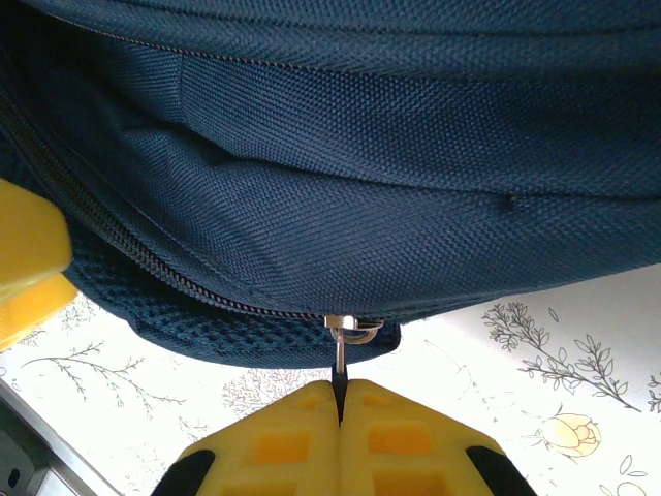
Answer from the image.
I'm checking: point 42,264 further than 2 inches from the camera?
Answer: Yes.
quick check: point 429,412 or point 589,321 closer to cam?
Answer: point 429,412
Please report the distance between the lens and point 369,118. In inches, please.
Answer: 2.5
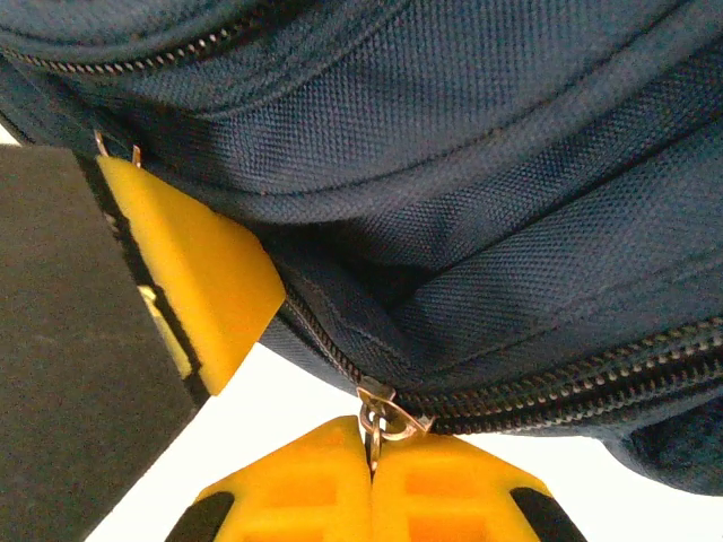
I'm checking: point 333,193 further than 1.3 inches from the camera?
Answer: Yes.
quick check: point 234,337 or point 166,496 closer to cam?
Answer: point 234,337
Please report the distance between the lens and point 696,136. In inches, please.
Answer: 2.5
